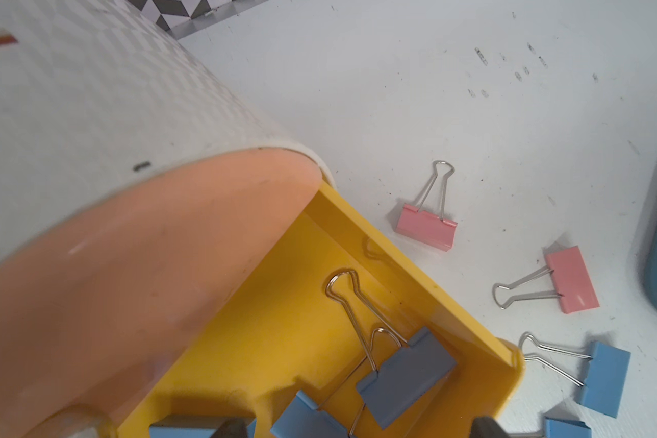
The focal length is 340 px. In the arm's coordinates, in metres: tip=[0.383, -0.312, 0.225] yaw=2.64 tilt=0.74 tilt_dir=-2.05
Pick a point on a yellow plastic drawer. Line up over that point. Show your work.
Yellow plastic drawer: at (276, 345)
Going straight down, the gripper lands at: (345, 379)
Gap right in the picture ≈ -0.040 m
Gap up in the picture ≈ 0.016 m
Picture right, in the arm's axes = (cos(yaw), sin(yaw)) = (cos(2.64), sin(2.64)) = (-0.877, 0.481)
Picture up, in the arm's axes = (-sin(yaw), cos(yaw)) = (-0.481, -0.877)
Move = gap right * picture right + gap up * picture up = -0.040 * (-0.877, 0.481) + 0.016 * (-0.481, -0.877) = (0.027, -0.033) m
Target = tip + move = (0.383, -0.312) + (0.027, -0.033) = (0.410, -0.345) m
Length of the move = sqrt(0.027^2 + (-0.033)^2) = 0.043 m
Already lined up (within 0.02 m)? 0.043 >= 0.02, so no
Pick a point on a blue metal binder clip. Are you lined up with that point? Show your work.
Blue metal binder clip: at (409, 373)
Going straight down, the gripper lands at: (345, 379)
Gap right in the picture ≈ 0.035 m
Gap up in the picture ≈ 0.004 m
Picture right, in the arm's axes = (cos(yaw), sin(yaw)) = (cos(2.64), sin(2.64)) = (-0.877, 0.481)
Picture up, in the arm's axes = (-sin(yaw), cos(yaw)) = (-0.481, -0.877)
Move = gap right * picture right + gap up * picture up = 0.035 * (-0.877, 0.481) + 0.004 * (-0.481, -0.877) = (-0.033, 0.013) m
Target = tip + move = (0.383, -0.312) + (-0.033, 0.013) = (0.350, -0.299) m
Length of the move = sqrt((-0.033)^2 + 0.013^2) = 0.035 m
Lined up (within 0.02 m)? 0.035 >= 0.02, so no
